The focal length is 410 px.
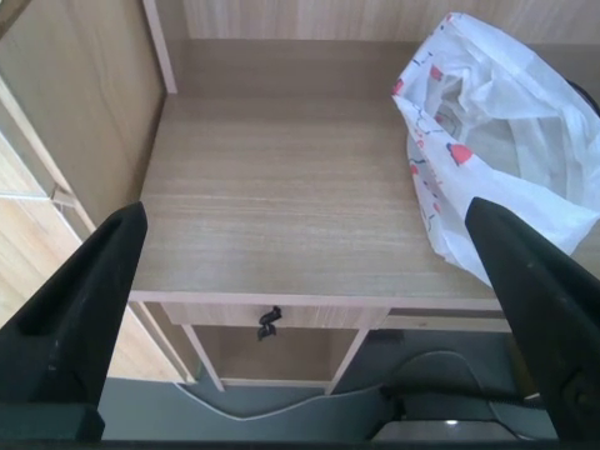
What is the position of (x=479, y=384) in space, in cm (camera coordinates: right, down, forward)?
(44.6, 40.1, 107.7)

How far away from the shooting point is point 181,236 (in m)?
0.466

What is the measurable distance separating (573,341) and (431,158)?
401mm

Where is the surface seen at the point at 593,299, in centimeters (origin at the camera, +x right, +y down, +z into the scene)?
(6.2, 1.6, 9.3)

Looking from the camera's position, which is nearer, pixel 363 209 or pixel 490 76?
pixel 363 209

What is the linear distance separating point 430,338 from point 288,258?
32.42 inches

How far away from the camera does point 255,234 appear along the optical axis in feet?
1.560

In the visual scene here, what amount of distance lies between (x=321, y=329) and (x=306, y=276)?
0.590m

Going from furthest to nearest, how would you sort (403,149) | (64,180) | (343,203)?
(403,149), (343,203), (64,180)

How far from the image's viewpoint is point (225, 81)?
625 mm

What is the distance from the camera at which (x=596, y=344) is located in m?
0.081

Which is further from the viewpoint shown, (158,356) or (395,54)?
(158,356)

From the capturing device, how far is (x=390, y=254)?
473 millimetres

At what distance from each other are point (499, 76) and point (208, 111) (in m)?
0.394

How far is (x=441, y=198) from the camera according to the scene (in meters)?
0.481

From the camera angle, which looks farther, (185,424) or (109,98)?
(185,424)

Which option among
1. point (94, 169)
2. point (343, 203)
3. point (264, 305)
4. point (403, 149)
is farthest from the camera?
point (403, 149)

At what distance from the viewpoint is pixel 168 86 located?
59.1 cm

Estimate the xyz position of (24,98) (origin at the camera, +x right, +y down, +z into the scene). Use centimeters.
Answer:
(-20.9, -9.6, 30.0)

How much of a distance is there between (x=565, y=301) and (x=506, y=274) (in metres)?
0.022

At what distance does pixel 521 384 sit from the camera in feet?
3.509

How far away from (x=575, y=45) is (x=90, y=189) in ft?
2.546

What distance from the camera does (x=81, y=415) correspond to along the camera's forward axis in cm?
6.2
